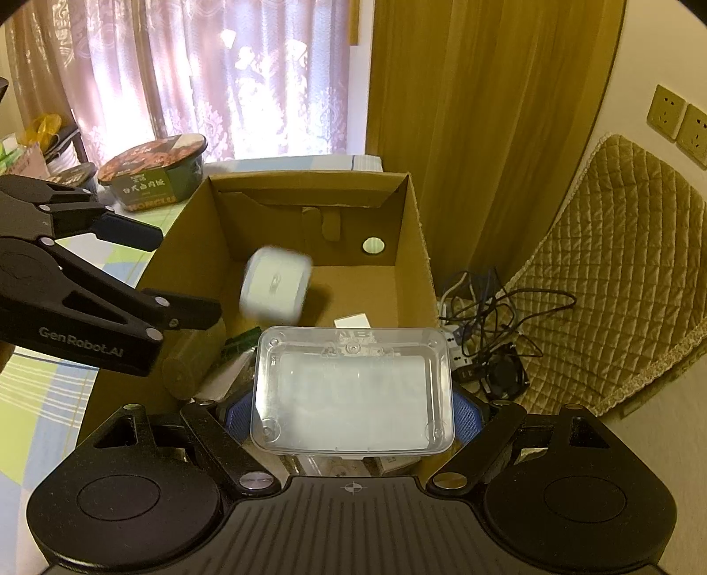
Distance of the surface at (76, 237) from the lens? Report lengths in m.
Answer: 0.440 metres
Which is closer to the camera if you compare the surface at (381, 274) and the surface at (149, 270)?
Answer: the surface at (149, 270)
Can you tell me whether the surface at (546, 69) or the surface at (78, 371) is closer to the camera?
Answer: the surface at (78, 371)
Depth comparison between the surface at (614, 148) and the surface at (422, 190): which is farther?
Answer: the surface at (422, 190)
